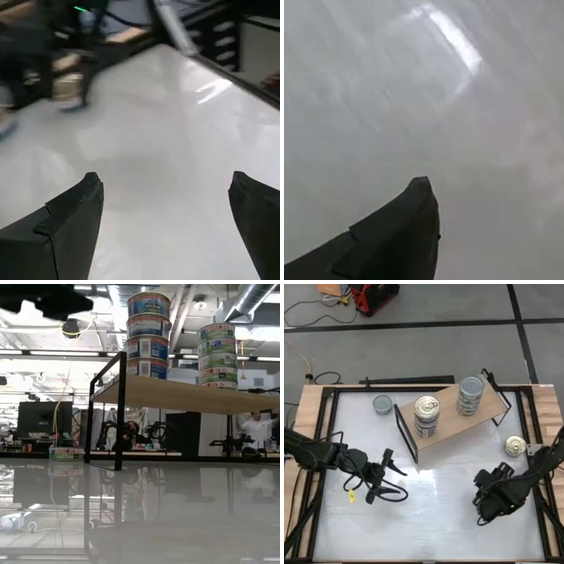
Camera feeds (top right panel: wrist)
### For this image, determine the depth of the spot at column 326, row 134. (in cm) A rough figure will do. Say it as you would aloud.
Seventeen centimetres

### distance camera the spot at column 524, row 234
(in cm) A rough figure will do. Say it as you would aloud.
Seventeen centimetres

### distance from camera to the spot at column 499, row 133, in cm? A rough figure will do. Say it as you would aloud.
Seventeen centimetres

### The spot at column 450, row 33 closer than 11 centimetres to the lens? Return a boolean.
False

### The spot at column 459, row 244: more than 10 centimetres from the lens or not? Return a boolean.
True

